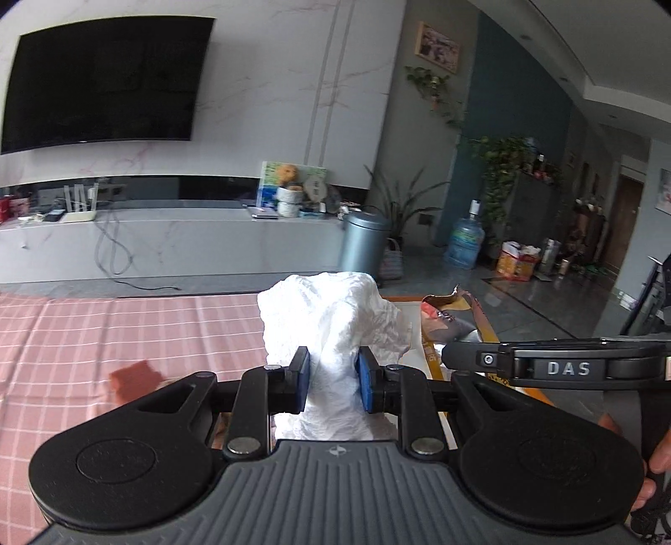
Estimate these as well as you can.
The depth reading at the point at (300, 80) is 1.52 m.
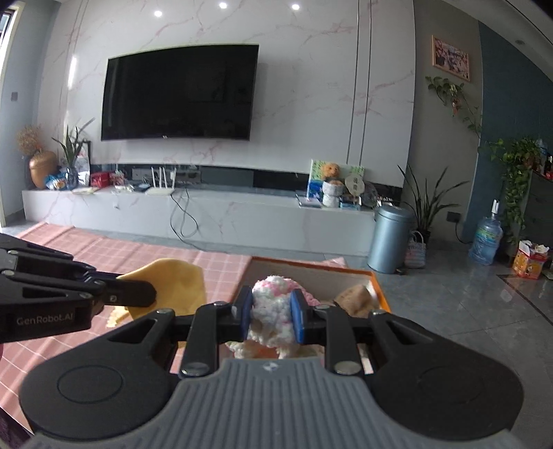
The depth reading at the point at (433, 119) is 1.62 m.
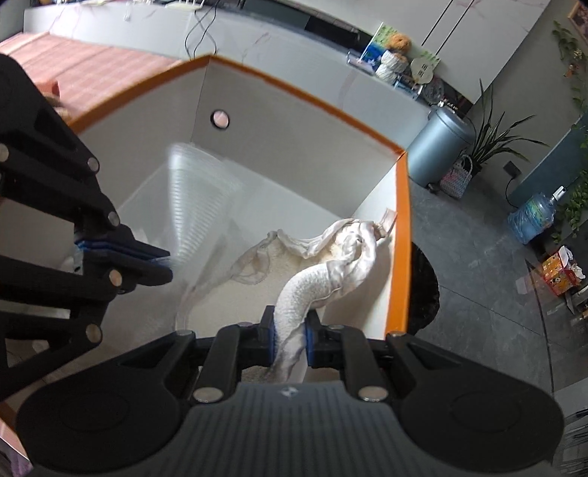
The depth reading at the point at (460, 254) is 1.16 m.
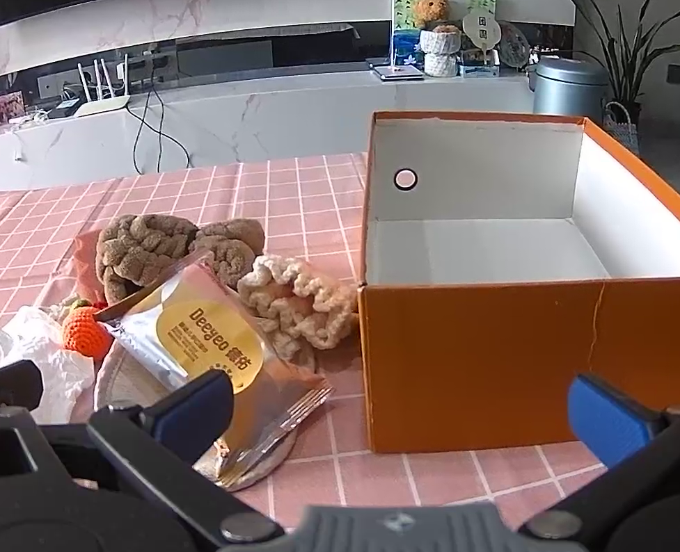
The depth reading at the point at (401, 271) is 0.44 m.
